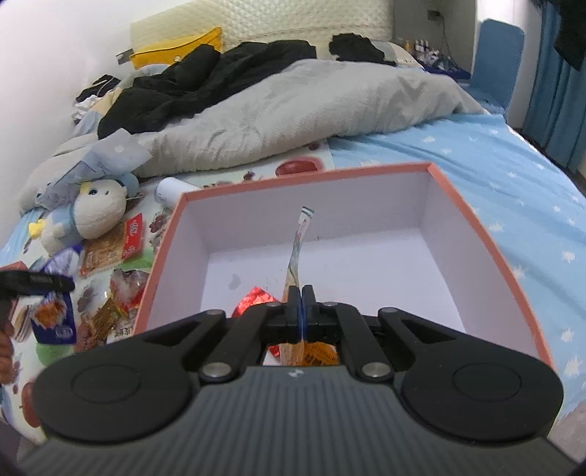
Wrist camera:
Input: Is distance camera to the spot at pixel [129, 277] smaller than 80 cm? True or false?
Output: true
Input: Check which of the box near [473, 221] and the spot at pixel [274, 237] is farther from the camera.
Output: the spot at pixel [274, 237]
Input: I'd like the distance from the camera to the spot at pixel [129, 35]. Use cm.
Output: 132.6 cm
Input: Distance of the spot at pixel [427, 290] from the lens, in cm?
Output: 31.7 cm
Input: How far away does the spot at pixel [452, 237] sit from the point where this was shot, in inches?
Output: 11.5 in
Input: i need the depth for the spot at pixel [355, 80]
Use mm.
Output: 609 mm
